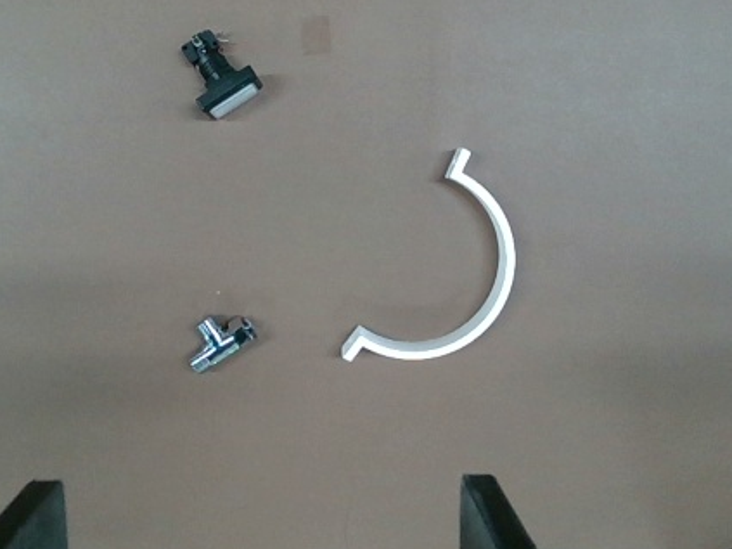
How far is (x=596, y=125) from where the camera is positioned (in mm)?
551

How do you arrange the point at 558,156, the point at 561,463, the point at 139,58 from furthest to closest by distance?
1. the point at 561,463
2. the point at 558,156
3. the point at 139,58

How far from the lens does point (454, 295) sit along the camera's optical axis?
56.5cm

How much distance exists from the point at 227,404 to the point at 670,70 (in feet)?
1.49

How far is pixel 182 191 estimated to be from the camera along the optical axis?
0.53 m

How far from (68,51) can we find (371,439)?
40.5cm

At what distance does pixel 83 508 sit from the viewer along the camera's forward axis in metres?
0.57

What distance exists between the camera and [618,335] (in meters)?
0.58

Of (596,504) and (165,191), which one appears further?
(596,504)

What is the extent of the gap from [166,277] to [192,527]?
0.723 feet

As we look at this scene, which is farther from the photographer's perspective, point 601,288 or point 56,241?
point 601,288

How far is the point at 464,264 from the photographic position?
0.56 metres

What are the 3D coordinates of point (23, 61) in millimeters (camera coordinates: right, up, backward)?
(-275, 171, -507)

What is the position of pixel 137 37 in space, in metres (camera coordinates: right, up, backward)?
(-0.182, 0.189, -0.511)

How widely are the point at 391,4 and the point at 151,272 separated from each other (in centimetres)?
29.1

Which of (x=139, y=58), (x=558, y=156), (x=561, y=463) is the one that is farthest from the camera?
(x=561, y=463)

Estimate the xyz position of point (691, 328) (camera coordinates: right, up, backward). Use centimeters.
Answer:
(27.0, -4.4, -58.5)

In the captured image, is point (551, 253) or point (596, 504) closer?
point (551, 253)

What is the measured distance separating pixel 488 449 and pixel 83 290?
14.46 inches

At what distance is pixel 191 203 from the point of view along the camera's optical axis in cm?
53.6

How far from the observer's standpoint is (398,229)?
0.55 metres

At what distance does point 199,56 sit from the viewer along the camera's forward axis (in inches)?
19.81

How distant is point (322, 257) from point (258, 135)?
0.11 metres
